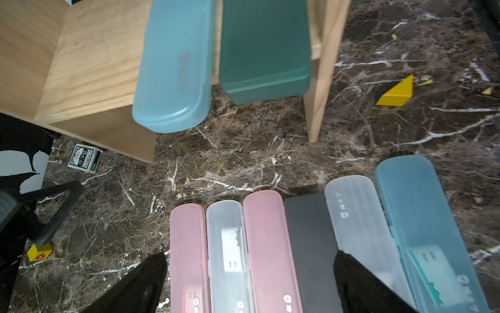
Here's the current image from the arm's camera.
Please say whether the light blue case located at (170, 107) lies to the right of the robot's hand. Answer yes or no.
No.
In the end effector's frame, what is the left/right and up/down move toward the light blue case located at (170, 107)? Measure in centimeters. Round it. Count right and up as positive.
(-7, 6)
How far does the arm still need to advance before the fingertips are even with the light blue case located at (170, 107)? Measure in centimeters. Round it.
9
